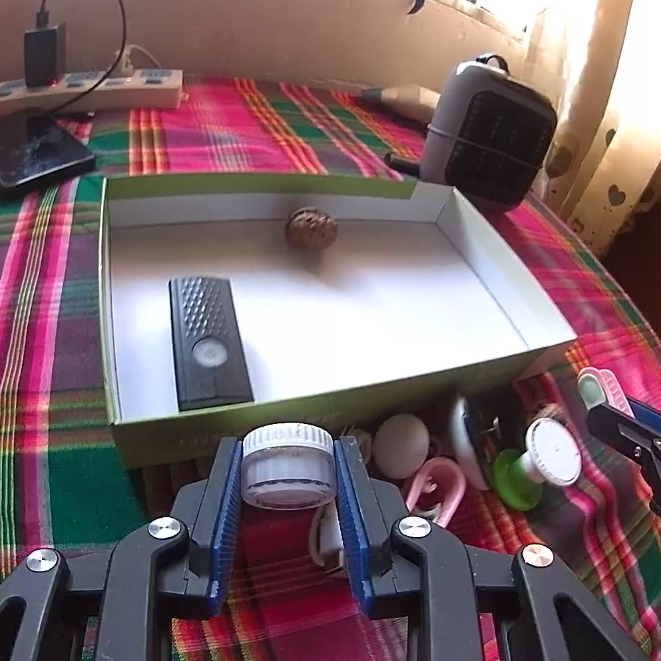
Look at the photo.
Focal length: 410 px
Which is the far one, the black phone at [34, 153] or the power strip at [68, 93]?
power strip

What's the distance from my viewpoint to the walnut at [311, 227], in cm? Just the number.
22.0

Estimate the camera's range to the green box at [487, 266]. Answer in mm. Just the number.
258

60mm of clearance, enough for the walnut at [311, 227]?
Yes.

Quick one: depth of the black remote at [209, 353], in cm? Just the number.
14.9

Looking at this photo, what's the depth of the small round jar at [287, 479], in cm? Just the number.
10.5

